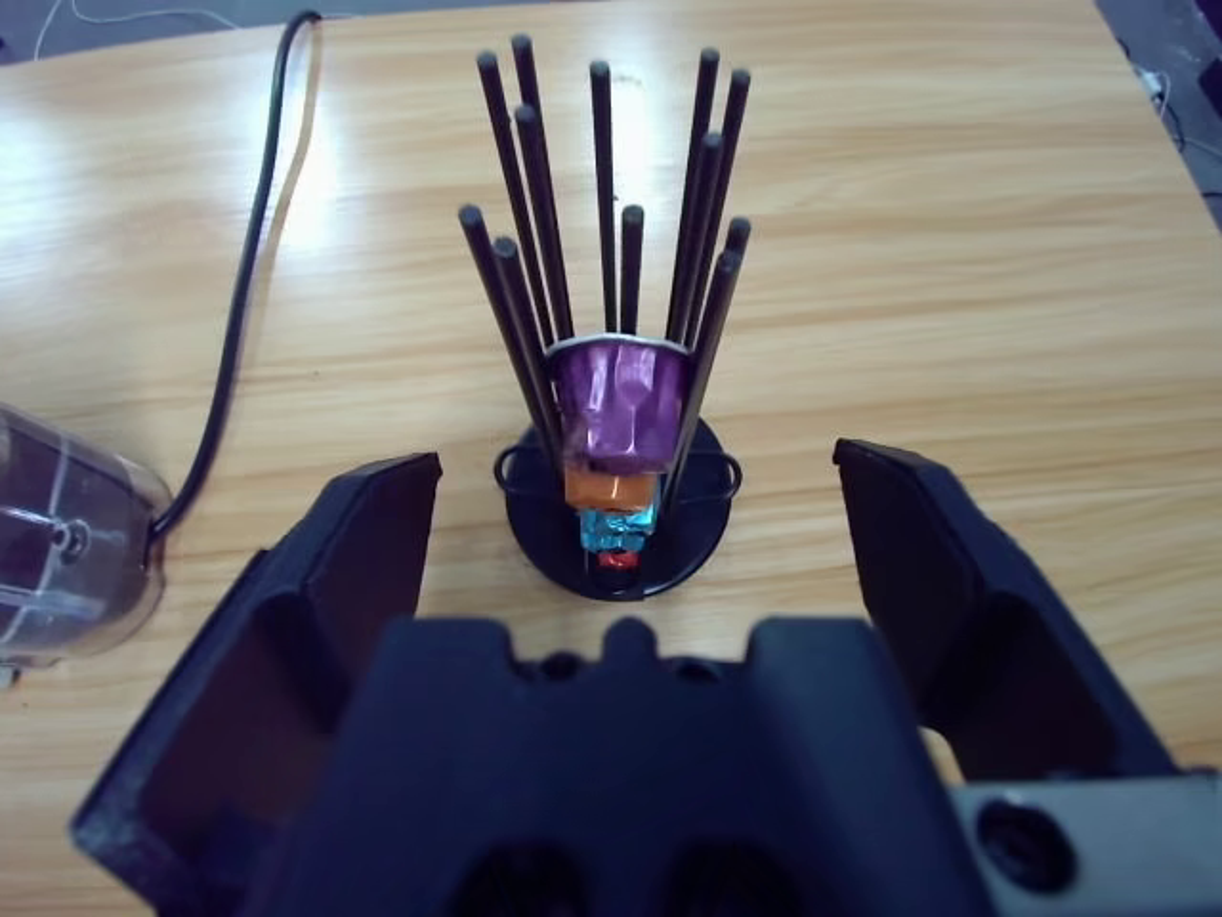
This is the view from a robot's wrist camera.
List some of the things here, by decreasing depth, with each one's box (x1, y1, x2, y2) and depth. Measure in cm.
1. black capsule holder: [493, 420, 743, 602], 26.9 cm
2. clear plastic container: [0, 405, 170, 669], 22.2 cm
3. purple coffee capsule: [548, 334, 689, 476], 11.6 cm

